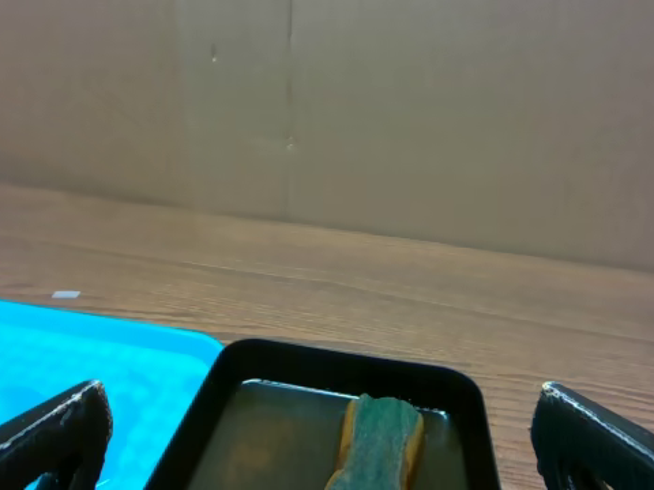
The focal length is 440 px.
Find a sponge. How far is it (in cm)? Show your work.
Pixel: (379, 438)
Opposite edges: (348, 439), (411, 460)
Apparent size = sqrt((411 - 348)^2 + (460 - 439)^2) = 66 px
True size ≈ 4.0 cm
Depth = focal length * true size / apparent size = 440 * 4.0 / 66 = 26.7 cm
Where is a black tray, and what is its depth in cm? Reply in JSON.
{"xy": [228, 395], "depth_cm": 33.0}
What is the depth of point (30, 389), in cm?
33.0
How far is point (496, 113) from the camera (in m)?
0.537
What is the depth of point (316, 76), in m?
0.560
